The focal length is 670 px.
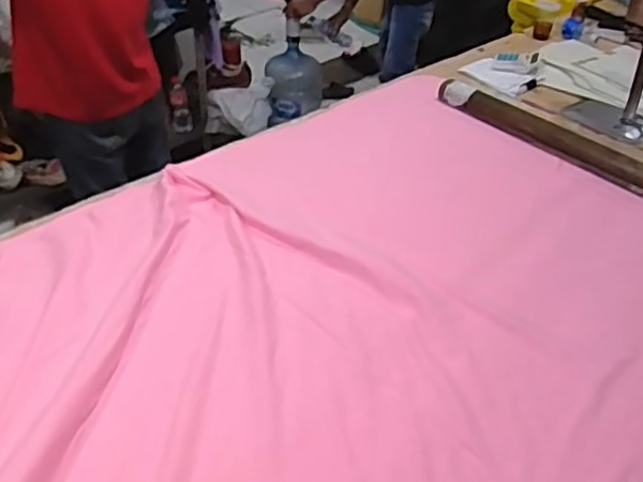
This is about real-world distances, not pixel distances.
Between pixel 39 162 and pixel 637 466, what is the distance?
2.183 meters

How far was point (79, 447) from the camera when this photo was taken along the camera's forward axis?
2.988 feet

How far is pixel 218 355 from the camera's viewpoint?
3.390 ft

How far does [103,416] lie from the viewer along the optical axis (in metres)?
0.949

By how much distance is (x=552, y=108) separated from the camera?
1748mm

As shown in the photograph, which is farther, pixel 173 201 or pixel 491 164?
pixel 491 164

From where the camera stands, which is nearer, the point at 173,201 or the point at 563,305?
the point at 563,305

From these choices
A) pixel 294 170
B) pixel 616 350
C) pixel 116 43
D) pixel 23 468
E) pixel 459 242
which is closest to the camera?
pixel 23 468

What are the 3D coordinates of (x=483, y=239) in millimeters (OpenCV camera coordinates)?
(316, -3, 1276)

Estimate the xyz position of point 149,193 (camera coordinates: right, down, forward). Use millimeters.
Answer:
(-337, -95, 1377)

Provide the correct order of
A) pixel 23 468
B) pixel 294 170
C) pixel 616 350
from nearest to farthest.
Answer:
pixel 23 468, pixel 616 350, pixel 294 170

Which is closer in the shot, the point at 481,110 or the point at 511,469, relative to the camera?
the point at 511,469

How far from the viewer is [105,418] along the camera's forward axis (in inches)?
37.32

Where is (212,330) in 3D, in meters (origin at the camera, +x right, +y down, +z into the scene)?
(-0.166, 0.139, 1.072)

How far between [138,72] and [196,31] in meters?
0.946

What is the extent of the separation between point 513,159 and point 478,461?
828mm

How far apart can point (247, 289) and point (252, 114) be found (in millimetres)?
1894

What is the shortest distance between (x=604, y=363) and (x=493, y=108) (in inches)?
31.55

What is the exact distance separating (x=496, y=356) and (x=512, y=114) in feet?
2.471

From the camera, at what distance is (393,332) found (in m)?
1.079

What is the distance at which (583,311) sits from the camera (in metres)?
1.130

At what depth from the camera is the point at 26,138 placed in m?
2.442

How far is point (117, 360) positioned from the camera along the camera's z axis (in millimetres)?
1024
